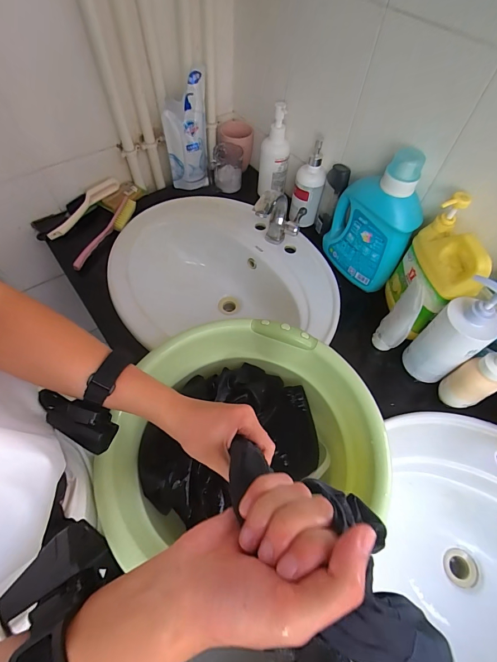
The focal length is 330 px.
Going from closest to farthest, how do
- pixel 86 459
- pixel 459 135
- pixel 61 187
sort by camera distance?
pixel 86 459 < pixel 459 135 < pixel 61 187

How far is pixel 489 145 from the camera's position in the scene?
488 millimetres

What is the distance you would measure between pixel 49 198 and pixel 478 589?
116.4 cm

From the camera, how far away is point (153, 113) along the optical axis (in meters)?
0.755

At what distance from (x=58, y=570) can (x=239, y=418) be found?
179mm

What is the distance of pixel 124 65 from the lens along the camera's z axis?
0.671 meters

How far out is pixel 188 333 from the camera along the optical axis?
0.484 m

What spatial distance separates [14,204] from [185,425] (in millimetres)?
732

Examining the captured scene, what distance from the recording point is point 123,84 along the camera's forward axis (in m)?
0.698

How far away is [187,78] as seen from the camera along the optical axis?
27.63 inches

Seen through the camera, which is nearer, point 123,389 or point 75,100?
point 123,389

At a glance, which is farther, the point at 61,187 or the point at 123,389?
the point at 61,187

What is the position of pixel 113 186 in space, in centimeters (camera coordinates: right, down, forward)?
(-33.9, -36.3, 82.0)

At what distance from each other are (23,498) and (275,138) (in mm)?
816

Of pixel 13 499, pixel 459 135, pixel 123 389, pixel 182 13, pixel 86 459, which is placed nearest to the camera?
pixel 13 499

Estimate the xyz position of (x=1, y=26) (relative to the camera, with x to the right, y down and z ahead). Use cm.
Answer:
(-40.4, -49.9, 53.5)

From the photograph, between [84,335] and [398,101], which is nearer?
[84,335]

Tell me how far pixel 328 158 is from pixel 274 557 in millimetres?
832

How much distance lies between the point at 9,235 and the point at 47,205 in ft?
0.376

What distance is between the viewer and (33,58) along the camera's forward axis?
0.591m

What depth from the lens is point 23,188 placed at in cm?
73.6

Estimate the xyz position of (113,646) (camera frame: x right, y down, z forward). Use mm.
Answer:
(-75, 174, 180)

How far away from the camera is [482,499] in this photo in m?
0.537
